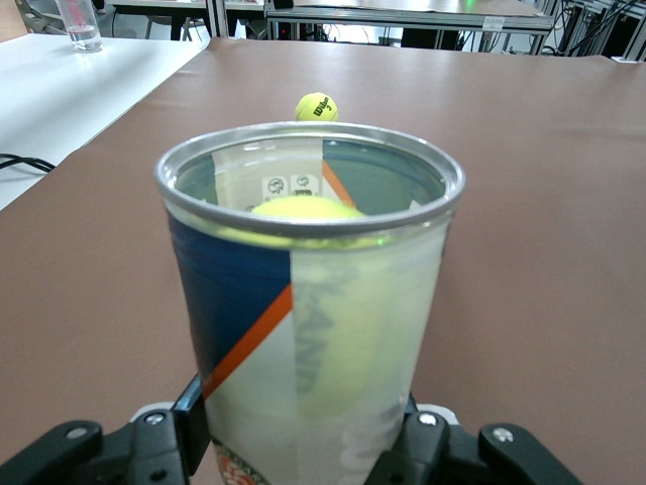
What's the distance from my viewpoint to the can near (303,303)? I'd estimate 3.3 in.
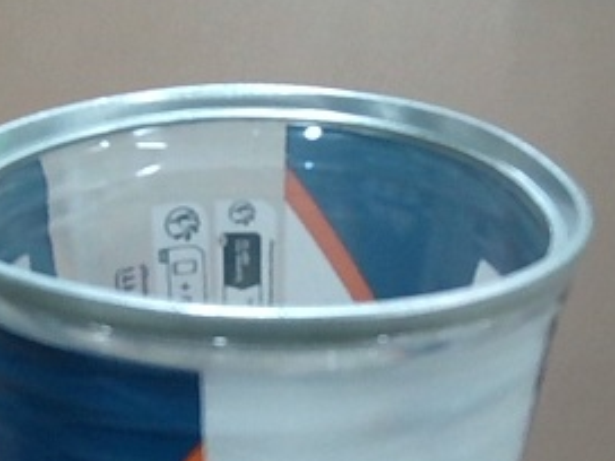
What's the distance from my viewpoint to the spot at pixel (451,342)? I'd estimate 3.3 in.
